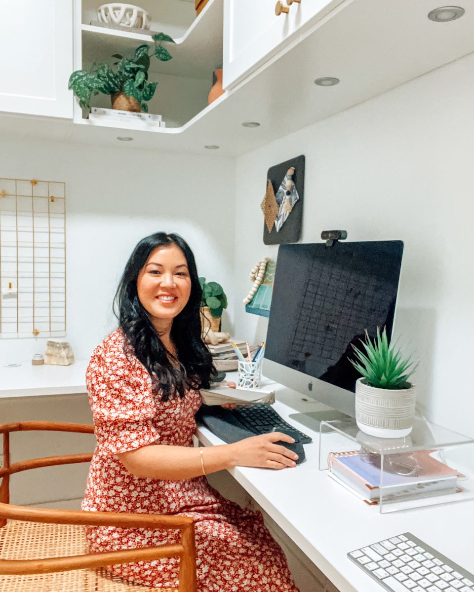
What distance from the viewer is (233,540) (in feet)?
4.06

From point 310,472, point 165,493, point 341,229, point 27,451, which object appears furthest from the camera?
point 27,451

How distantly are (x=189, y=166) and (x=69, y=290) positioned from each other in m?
0.81

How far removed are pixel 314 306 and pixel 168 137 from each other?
42.9 inches

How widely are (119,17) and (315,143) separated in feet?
3.01

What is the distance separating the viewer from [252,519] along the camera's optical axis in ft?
4.50

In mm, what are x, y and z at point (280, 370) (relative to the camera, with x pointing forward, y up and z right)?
(1587, -231, 134)

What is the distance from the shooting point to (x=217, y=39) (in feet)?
6.35

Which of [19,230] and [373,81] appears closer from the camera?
[373,81]

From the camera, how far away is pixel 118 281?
7.80 ft

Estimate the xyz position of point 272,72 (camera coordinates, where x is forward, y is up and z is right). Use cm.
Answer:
(133, 58, 9)

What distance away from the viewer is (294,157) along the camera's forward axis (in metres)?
1.94

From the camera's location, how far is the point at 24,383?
1.83m

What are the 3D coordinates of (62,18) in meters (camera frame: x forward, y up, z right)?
(1.83, 0.99, -0.62)

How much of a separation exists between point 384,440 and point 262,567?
0.44 metres

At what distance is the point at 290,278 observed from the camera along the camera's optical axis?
1.58 meters

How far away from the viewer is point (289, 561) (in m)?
1.83

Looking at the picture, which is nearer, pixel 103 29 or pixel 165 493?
pixel 165 493

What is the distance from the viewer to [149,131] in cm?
203

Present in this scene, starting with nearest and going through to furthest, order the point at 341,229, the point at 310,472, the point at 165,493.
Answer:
1. the point at 310,472
2. the point at 165,493
3. the point at 341,229

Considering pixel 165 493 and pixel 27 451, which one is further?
pixel 27 451

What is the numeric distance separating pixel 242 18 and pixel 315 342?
920 millimetres

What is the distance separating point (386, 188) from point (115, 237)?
1.34 metres
